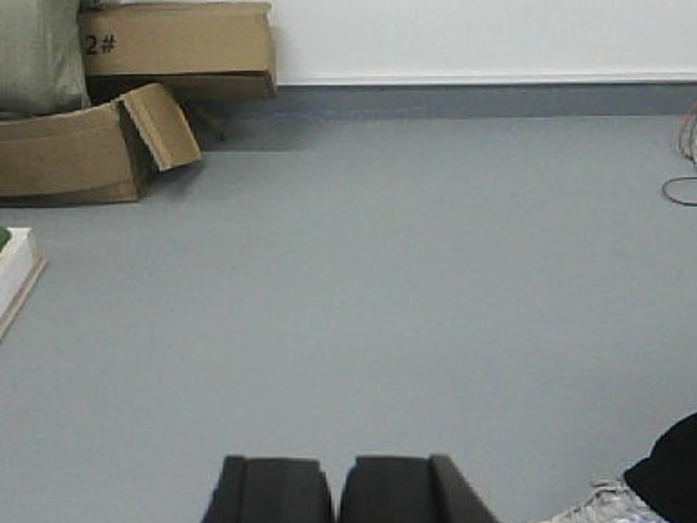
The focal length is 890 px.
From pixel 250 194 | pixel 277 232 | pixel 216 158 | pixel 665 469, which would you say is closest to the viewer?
pixel 665 469

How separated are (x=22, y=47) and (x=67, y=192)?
14.04 inches

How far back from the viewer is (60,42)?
82.27 inches

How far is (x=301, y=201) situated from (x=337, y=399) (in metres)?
0.777

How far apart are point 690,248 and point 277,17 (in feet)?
4.174

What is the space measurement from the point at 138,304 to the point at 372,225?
58.7 centimetres

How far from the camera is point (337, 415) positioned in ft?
4.984

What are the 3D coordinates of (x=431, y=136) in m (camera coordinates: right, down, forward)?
(0.235, -0.355, 2.562)

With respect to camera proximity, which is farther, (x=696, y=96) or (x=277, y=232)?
(x=696, y=96)

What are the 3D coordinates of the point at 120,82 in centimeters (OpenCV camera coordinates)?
(-58.6, -46.1, 232.0)

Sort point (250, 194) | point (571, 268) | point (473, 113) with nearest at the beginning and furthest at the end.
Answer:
point (571, 268)
point (250, 194)
point (473, 113)

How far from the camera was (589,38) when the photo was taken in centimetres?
255.1

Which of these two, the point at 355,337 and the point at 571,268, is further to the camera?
the point at 571,268

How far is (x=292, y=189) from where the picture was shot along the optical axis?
228.5cm

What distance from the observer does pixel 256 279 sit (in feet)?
6.254

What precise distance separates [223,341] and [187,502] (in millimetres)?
429

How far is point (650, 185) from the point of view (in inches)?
89.44

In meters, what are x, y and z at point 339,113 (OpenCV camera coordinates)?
(-0.027, -0.440, 2.670)

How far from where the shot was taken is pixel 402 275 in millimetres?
1911

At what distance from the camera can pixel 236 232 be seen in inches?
82.33

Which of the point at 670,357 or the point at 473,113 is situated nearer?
the point at 670,357

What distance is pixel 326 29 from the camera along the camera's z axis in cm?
255.1

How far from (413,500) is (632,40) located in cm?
264.0
